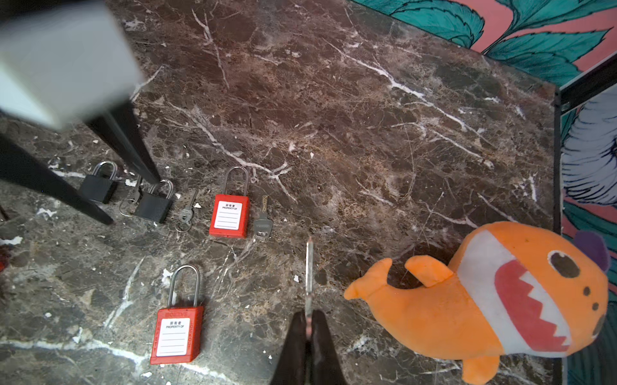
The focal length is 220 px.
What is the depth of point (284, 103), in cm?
33.4
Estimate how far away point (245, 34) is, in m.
0.367
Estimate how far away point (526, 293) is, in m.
0.190
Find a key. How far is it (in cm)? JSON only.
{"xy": [264, 223], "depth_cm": 27.3}
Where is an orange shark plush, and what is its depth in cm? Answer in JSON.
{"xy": [517, 295], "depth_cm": 19.2}
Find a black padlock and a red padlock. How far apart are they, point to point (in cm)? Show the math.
Black padlock: pixel (97, 187), depth ≈ 25.8 cm
Red padlock: pixel (178, 322), depth ≈ 21.9 cm
Offset across the image ≈ 17.6 cm
Depth offset = 25.8 - 21.9 = 3.9 cm
Distance = sqrt(offset across the image^2 + depth offset^2) = sqrt(17.6^2 + 3.9^2) = 18.0 cm
